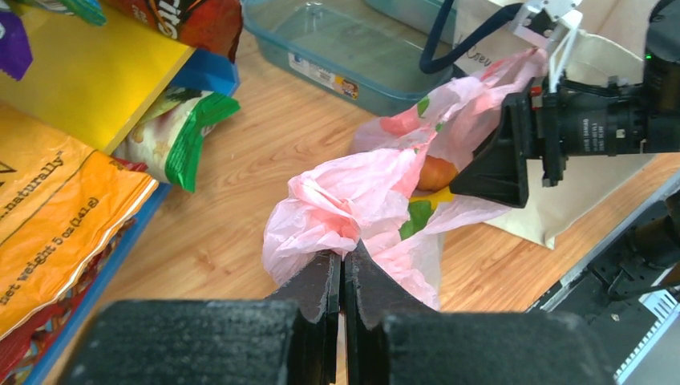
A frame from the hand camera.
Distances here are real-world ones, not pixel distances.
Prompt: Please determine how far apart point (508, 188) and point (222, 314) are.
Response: around 32.0 centimeters

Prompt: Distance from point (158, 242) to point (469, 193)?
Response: around 38.1 centimeters

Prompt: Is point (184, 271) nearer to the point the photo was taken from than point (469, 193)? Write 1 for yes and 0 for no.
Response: 0

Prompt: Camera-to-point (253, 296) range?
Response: around 42.5 centimeters

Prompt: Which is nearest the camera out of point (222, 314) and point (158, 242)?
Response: point (222, 314)

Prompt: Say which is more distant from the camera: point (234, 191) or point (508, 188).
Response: point (234, 191)

